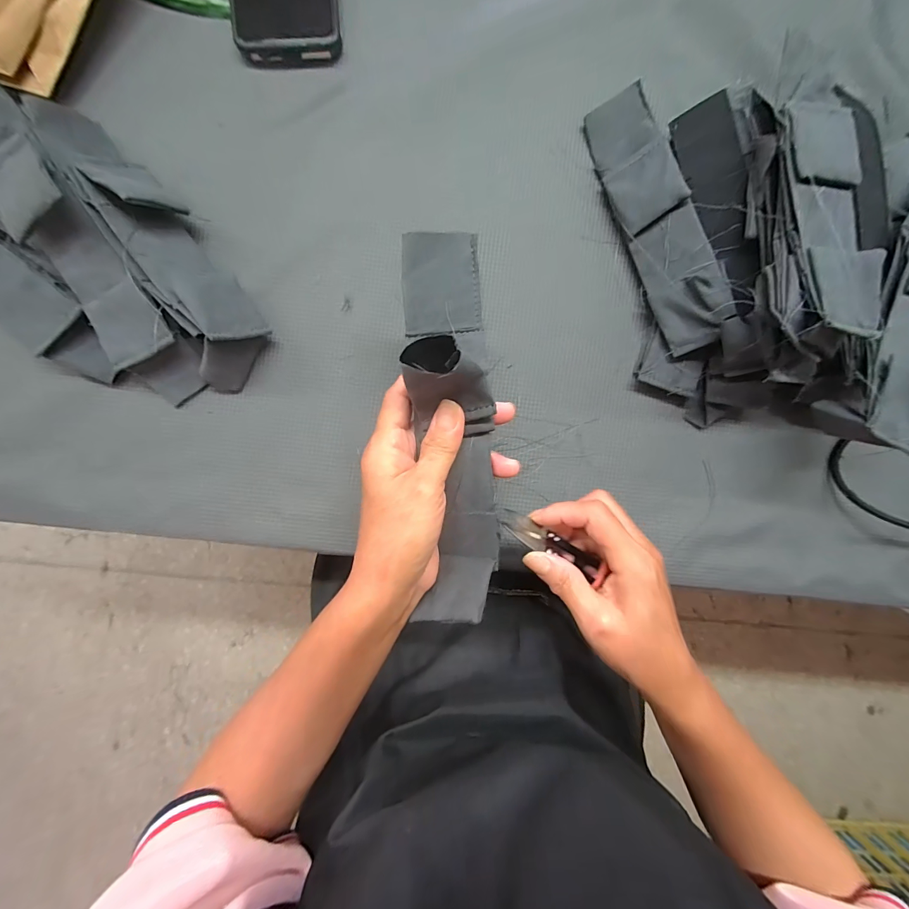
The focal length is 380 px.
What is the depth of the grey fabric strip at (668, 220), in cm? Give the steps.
Endpoints: (607, 101), (710, 346)
Physical size ≈ 19.7 cm
Size in pixels = √((710 - 607)² + (346 - 101)²) = 266 px
Distance from the camera = focal length × physical size / size in pixels = 380 × 19.7 / 266 = 28.1 cm
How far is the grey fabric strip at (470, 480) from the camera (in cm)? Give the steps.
Endpoints: (441, 232), (458, 623)
Physical size ≈ 21.5 cm
Size in pixels = √((458 - 441)² + (623 - 232)²) = 391 px
Distance from the camera = focal length × physical size / size in pixels = 380 × 21.5 / 391 = 20.9 cm
